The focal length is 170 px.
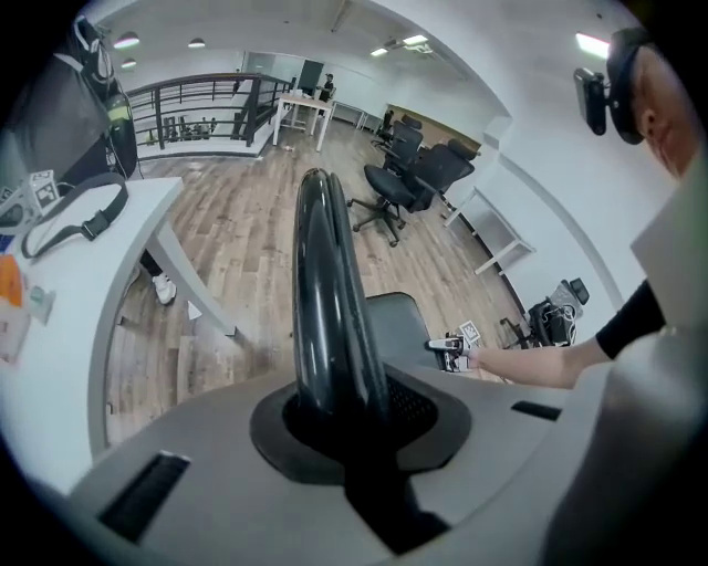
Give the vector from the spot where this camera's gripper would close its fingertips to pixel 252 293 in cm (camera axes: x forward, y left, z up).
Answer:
(75.8, 59.8, -2.8)

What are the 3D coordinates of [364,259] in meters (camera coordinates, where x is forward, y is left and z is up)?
(1.352, -0.076, 0.166)

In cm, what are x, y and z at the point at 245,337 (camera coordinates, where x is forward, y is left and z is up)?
(73.6, 56.4, -30.0)

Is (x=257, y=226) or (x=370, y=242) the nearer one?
(x=257, y=226)

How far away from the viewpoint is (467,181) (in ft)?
8.823

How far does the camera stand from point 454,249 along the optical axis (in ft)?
6.834

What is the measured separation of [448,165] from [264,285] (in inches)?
69.93

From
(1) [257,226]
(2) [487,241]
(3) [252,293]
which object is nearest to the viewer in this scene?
(3) [252,293]

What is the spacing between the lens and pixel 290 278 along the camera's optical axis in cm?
101.3

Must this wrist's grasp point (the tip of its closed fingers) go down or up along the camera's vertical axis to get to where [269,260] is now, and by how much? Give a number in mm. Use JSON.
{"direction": "up", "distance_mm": 179}

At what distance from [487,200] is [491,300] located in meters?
1.293

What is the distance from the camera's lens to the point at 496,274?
226.4 centimetres

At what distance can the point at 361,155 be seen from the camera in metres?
2.970

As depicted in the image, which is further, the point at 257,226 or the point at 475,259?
the point at 475,259

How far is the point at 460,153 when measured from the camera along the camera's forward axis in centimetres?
117.0

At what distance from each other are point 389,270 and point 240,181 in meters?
1.699

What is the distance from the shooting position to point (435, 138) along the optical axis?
3154 millimetres

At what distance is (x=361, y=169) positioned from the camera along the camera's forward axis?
2448 millimetres

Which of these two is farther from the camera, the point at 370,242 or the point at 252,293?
the point at 370,242

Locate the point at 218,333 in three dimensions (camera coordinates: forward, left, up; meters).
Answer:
(0.690, 0.701, -0.278)

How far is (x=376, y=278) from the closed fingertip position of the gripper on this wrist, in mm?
1188

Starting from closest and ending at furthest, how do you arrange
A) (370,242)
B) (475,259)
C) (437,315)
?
(437,315) → (370,242) → (475,259)

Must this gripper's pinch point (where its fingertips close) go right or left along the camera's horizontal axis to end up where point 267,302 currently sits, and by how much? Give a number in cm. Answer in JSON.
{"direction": "left", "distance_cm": 50.8}

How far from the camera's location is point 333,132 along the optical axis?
140.77 inches

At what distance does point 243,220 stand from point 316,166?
1.451m

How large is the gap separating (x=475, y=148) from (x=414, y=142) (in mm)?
1794

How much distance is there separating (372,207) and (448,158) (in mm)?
885
